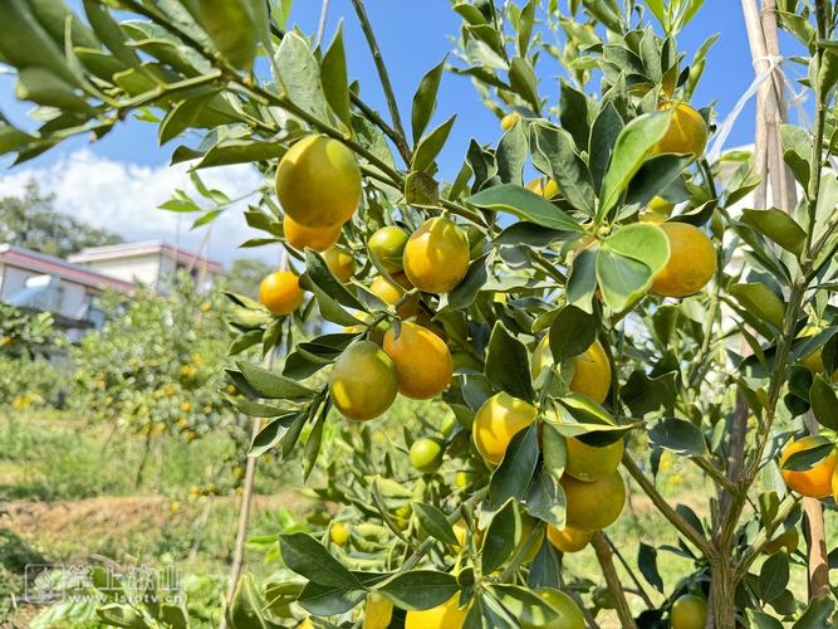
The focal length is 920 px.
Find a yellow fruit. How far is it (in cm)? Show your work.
Position in the image: (319, 183)
Endpoints: (309, 136), (328, 227)
Size in pixels = √((328 - 309)² + (227 - 136)²) = 93 px
True size ≈ 3.9 cm
Depth = focal length × true size / size in pixels = 920 × 3.9 / 93 = 38.6 cm
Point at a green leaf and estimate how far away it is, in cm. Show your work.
Position in the image: (524, 206)
Endpoints: (470, 196), (581, 228)
Size in pixels = √((581 - 470)² + (228 - 196)²) = 116 px
True size ≈ 4.7 cm
Depth = focal length × true size / size in pixels = 920 × 4.7 / 116 = 37.3 cm
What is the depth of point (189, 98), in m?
0.353
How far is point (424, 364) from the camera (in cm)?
43.2
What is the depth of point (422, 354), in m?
0.432
